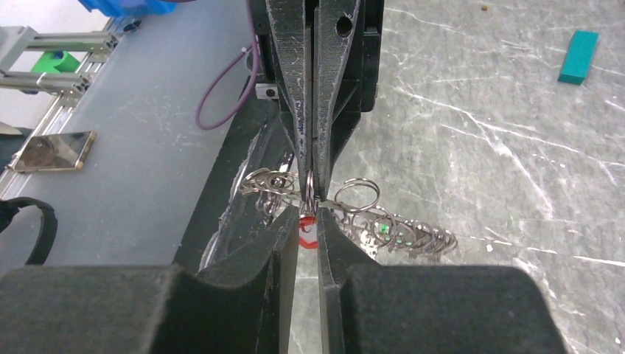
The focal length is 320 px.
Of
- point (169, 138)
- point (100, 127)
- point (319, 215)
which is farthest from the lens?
point (100, 127)

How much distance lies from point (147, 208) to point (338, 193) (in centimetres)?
29.6

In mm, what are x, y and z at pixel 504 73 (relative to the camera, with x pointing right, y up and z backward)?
(248, 136, -423)

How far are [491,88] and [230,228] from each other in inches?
15.44

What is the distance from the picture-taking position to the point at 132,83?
623 mm

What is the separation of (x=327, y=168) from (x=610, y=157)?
36.9 centimetres

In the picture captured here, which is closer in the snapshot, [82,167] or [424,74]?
[424,74]

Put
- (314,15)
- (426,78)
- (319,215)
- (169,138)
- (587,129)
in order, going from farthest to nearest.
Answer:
(169,138)
(426,78)
(587,129)
(314,15)
(319,215)

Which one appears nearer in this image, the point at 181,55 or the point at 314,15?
the point at 314,15

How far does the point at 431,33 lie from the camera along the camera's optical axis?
19.08 inches

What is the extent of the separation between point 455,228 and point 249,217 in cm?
25.5

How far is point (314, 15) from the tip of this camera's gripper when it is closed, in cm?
9.6

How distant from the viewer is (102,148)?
563 millimetres

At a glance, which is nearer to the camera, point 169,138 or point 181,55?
point 169,138

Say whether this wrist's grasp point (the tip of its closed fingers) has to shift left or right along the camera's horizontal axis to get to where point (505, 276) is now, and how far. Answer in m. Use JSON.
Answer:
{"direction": "right", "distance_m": 0.025}

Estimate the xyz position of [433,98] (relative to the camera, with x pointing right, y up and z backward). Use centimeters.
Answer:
(15.7, 10.5, -43.5)

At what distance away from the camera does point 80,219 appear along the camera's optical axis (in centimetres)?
50.4

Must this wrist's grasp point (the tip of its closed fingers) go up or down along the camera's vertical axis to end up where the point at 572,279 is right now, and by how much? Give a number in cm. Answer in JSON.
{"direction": "down", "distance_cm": 8.2}

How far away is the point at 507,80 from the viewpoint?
1.368 feet

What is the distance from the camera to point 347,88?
183 mm

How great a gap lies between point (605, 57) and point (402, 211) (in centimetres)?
32.2

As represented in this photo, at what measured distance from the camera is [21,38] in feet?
2.37

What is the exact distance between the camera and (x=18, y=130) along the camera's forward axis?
2.179ft

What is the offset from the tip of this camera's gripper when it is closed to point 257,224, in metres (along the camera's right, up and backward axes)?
(-0.074, -0.046, -0.270)

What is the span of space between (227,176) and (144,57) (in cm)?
38.1

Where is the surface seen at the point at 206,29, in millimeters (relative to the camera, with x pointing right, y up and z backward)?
(-222, 292, -634)

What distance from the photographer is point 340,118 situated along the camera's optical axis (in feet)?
0.63
